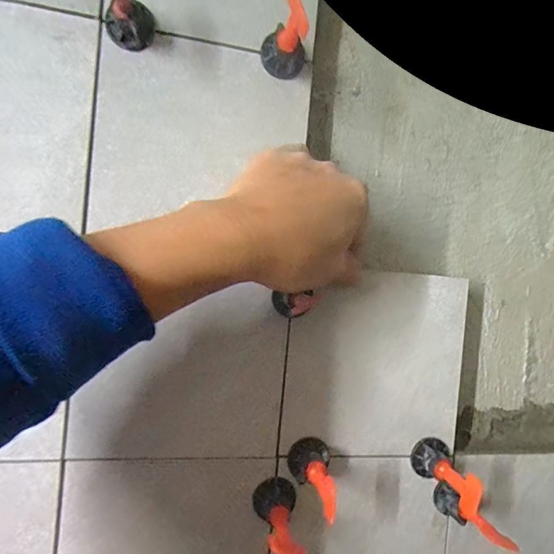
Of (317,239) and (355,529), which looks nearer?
(317,239)

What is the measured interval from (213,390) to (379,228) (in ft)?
0.617

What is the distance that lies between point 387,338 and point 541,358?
0.186 meters

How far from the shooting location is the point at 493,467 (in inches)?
12.58

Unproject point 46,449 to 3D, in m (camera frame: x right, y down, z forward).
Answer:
(-0.157, 0.117, 0.252)

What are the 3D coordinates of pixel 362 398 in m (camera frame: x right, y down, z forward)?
(0.067, 0.096, 0.293)

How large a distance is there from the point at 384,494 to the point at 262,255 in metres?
0.245

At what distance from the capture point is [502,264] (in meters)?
0.346

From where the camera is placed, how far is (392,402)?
11.76 inches

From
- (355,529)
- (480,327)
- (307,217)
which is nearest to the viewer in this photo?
(307,217)

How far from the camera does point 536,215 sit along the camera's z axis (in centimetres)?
35.0

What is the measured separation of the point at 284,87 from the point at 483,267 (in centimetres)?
24.0

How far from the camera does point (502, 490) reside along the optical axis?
1.049ft

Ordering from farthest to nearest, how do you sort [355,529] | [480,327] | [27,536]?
1. [480,327]
2. [355,529]
3. [27,536]

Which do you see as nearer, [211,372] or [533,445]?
[211,372]

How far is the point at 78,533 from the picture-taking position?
0.260m

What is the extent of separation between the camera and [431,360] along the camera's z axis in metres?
0.303

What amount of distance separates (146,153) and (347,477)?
29.0cm

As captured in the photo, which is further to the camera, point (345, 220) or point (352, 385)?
point (352, 385)

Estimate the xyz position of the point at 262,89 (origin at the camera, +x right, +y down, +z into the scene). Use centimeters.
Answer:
(-1.1, -14.0, 27.0)

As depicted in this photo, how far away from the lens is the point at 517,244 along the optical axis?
1.142ft

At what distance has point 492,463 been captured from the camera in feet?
1.049

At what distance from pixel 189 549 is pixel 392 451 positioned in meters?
0.171
